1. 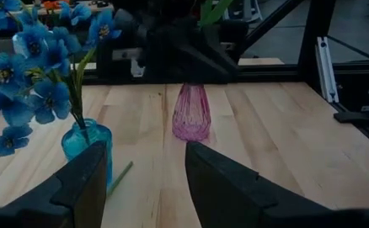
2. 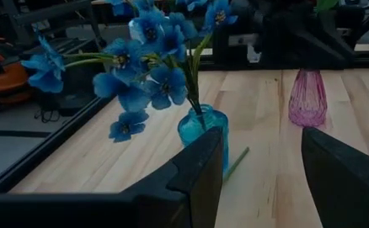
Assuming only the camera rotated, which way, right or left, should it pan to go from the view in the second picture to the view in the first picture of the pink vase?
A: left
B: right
B: right
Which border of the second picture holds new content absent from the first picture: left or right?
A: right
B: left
B: left
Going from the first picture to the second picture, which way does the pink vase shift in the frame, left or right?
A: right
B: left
A: right
